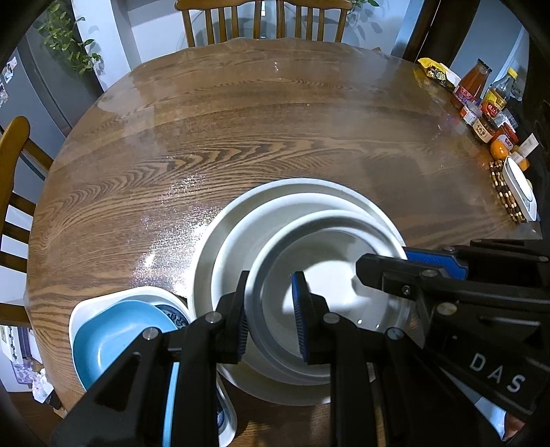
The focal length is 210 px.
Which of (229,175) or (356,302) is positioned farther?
(229,175)

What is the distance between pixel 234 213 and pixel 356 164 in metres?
0.161

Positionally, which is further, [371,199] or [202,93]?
[202,93]

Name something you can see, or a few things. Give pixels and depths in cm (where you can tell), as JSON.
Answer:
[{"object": "yellow snack packet", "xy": [437, 72]}, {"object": "light blue dish", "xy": [113, 337], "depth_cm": 11.6}, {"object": "round wooden tabletop", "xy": [240, 144], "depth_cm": 21.6}]

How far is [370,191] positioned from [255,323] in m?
0.178

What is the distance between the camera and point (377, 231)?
9.8 centimetres

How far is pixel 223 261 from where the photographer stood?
10.5cm

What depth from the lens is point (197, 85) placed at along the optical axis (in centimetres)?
26.7

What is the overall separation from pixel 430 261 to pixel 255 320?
3.54 inches

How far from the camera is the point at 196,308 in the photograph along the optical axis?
96 mm

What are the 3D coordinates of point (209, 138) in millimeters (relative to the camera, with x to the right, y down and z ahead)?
(-76, -98, 218)

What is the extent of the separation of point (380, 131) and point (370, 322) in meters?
0.248

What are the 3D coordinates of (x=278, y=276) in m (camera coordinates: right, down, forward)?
(0.001, 0.028, 0.109)

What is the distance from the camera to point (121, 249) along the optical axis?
163mm

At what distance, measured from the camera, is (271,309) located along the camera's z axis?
0.336 feet

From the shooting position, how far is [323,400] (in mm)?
81

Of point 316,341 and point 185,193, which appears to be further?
point 185,193

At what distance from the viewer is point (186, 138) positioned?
0.715 feet
